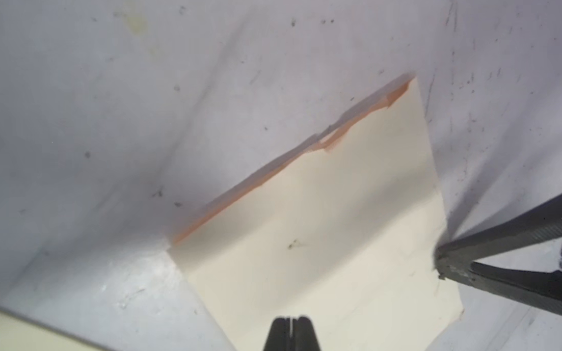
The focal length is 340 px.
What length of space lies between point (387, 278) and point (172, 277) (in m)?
0.098

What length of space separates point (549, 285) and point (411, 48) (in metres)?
0.133

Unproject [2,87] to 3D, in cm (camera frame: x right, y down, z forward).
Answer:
(-6.4, -1.9, 8.0)

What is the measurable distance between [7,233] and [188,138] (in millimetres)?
50

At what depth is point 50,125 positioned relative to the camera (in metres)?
0.087

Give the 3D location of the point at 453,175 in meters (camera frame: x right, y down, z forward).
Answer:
(0.081, 0.000, 0.159)

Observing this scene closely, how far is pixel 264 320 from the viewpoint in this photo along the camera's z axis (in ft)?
0.457

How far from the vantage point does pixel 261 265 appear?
0.425 feet

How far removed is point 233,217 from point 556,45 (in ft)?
0.575

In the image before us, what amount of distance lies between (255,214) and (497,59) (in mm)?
125

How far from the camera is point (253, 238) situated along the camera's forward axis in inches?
4.88

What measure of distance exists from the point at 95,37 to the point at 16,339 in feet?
0.264

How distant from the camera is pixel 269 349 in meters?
0.085

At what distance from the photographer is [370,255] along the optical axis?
0.500 ft

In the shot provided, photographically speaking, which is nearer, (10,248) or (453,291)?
(10,248)

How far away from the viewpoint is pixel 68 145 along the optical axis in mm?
90

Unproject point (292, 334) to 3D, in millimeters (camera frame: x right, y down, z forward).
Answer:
(3, 37, 90)

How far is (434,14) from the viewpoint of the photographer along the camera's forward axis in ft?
0.405

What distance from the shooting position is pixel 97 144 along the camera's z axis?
93mm

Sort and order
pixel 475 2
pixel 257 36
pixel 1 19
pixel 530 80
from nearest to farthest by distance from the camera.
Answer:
pixel 1 19
pixel 257 36
pixel 475 2
pixel 530 80

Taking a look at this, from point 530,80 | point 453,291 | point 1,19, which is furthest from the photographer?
point 453,291

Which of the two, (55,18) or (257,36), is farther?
(257,36)
